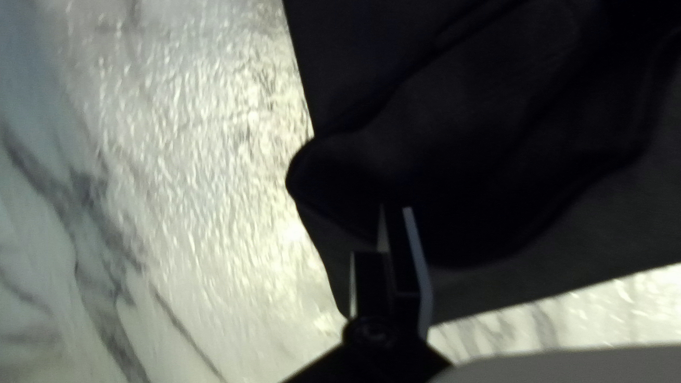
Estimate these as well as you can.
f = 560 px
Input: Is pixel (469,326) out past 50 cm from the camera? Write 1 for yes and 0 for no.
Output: 0
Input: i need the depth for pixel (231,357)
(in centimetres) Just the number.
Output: 28.1
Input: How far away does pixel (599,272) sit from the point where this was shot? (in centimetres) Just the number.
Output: 21.9
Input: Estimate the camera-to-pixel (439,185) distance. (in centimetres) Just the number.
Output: 21.3
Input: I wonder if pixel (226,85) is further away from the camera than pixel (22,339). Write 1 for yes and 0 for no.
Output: 0
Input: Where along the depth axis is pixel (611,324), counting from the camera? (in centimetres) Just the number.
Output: 23.8
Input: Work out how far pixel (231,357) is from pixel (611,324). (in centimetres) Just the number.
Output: 17.6
